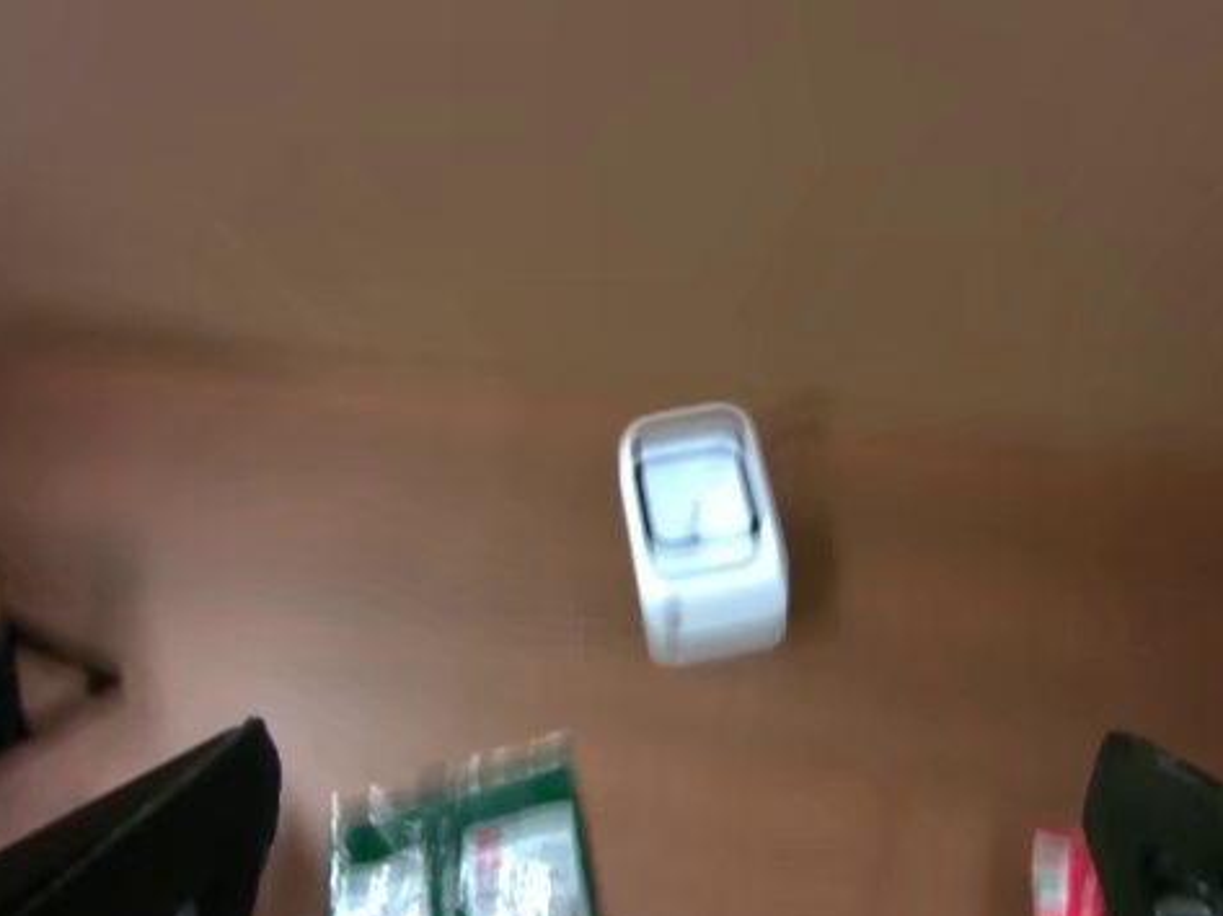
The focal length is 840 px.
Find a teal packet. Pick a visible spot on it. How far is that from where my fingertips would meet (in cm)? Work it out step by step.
Where the fingertips would meet: pixel (680, 771), depth ≈ 9.5 cm
Teal packet: pixel (458, 857), depth ≈ 46.3 cm
Ahead = object depth - fingertip depth = 46.3 - 9.5 = 36.8 cm
Right of the fingertips ≈ -12.4 cm
Down from the fingertips ≈ 18.4 cm
Total distance = sqrt(ahead^2 + right^2 + down^2) = sqrt(36.8^2 + (-12.4)^2 + 18.4^2) = 43.0 cm
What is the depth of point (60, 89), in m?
0.598
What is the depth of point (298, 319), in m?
0.718
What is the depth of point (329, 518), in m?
0.652
